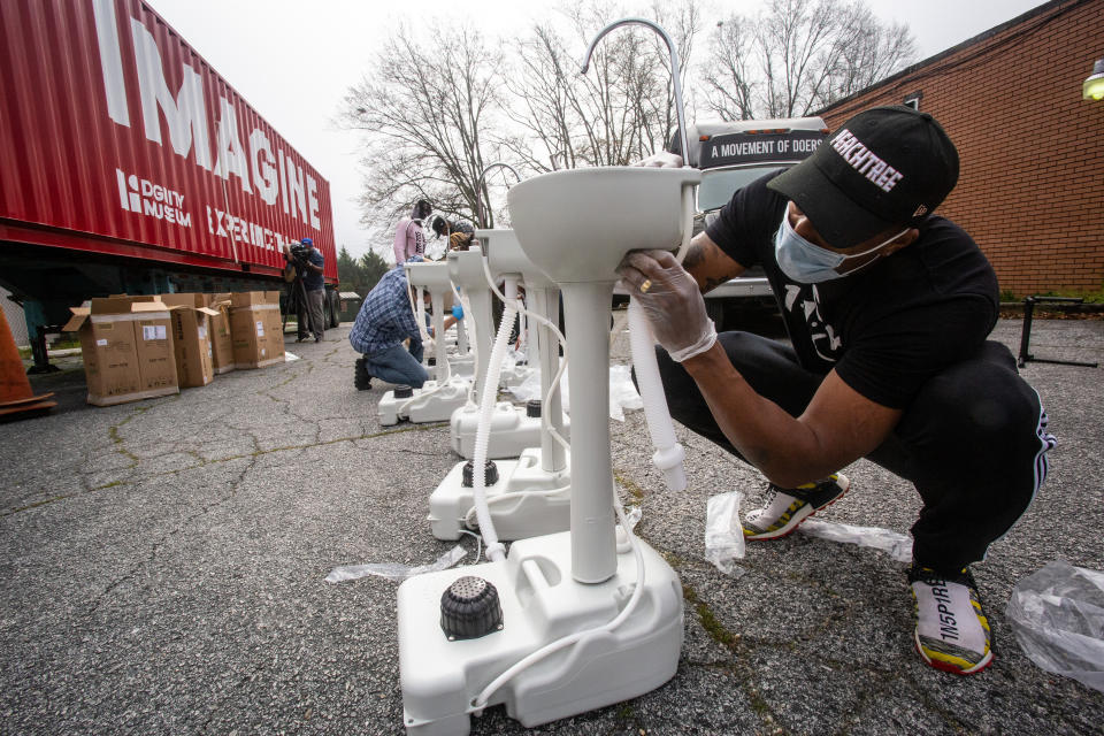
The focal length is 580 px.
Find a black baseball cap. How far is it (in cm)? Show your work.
Position in the image: (873, 174)
Endpoints: (799, 206), (953, 144)
Size in pixels = sqrt((953 - 799)^2 + (206 - 144)^2) = 166 px
Actual size ≈ 24.8 cm
Distance from the camera = focal length * actual size / size in pixels = 580 * 24.8 / 166 = 86.7 cm
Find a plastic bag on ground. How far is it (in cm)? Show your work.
Position in the image: (396, 568)
Endpoints: (326, 577), (466, 556)
Size in pixels = sqrt((466 - 326)^2 + (577 - 556)^2) = 142 px
Actual size ≈ 28.5 cm
Distance from the camera = focal length * actual size / size in pixels = 580 * 28.5 / 142 = 116.4 cm
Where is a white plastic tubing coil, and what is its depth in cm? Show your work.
Position in the image: (485, 426)
Endpoints: (488, 557), (508, 278)
Size in pixels = sqrt((508 - 488)^2 + (557 - 278)^2) = 280 px
Actual size ≈ 47.9 cm
Distance from the camera = focal length * actual size / size in pixels = 580 * 47.9 / 280 = 99.2 cm
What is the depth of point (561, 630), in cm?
79.0
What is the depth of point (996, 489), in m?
0.863
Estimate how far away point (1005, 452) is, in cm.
84.9
